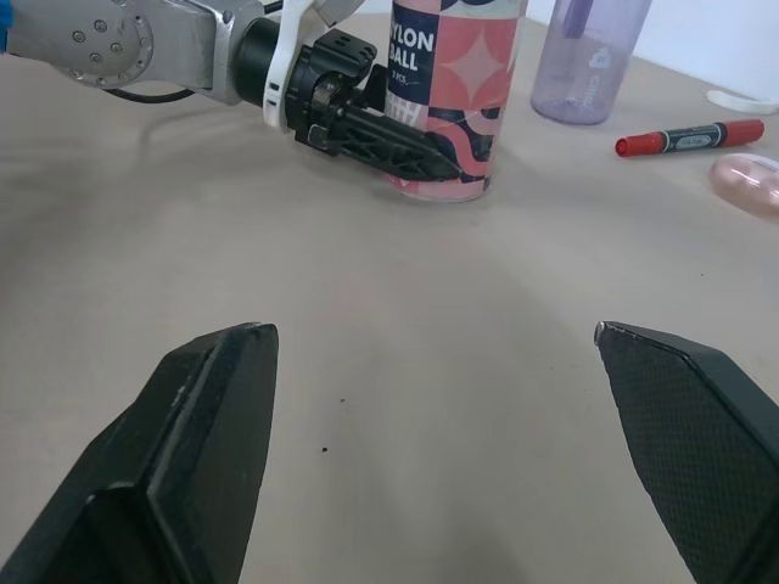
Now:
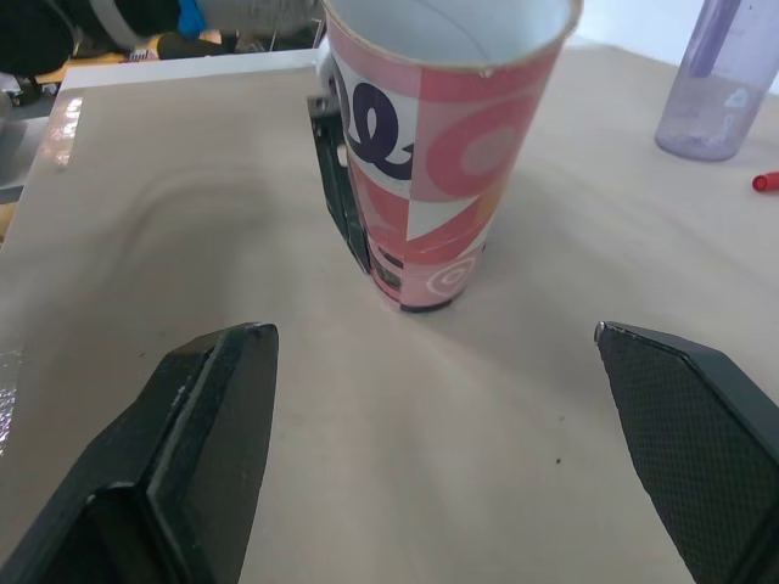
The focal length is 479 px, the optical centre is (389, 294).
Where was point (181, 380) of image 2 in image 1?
on the gripper
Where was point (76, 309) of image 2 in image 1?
out of view
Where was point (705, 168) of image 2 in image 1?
[577, 132]
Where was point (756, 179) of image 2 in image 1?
[618, 142]
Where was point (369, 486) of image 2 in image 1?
hidden
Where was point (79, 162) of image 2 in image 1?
out of view
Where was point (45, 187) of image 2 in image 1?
out of view
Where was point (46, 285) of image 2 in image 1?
out of view
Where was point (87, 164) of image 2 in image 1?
out of view
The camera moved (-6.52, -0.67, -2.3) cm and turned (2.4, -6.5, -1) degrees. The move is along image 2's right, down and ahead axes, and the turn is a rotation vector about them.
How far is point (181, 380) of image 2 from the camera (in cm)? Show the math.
In image 1: it moves with the camera, so can't triangulate
Estimated depth ≈ 6.7 cm
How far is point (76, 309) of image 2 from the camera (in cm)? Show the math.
In image 1: out of view, so can't triangulate
Estimated depth ≈ 24.0 cm
